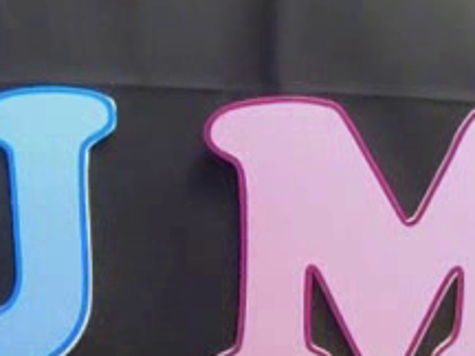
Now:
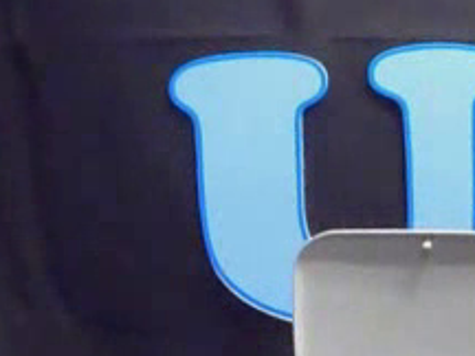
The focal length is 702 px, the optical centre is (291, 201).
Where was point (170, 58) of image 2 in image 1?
out of view
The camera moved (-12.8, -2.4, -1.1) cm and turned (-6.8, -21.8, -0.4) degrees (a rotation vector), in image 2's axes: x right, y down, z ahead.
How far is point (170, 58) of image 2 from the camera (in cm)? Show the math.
Same point in image 1: out of view, so can't triangulate
Depth ≈ 72.4 cm
